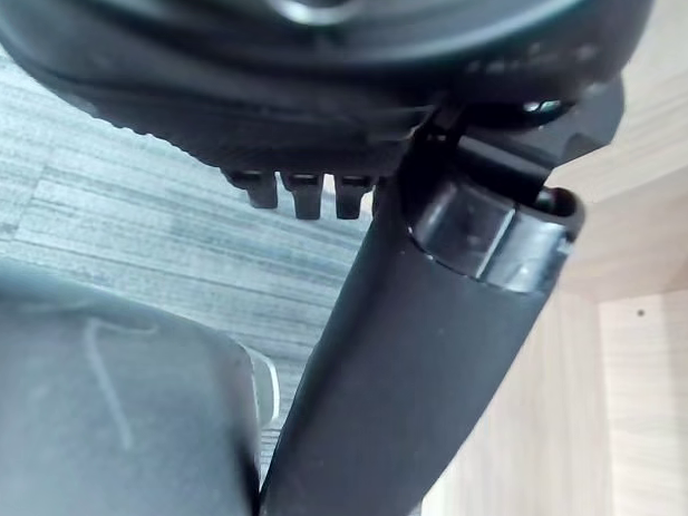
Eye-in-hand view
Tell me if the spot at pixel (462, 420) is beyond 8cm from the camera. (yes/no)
No

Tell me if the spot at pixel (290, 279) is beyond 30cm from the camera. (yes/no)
Yes

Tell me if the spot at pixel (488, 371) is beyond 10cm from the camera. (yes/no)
No

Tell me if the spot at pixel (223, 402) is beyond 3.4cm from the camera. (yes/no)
Yes

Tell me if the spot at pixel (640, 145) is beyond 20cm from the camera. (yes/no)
Yes

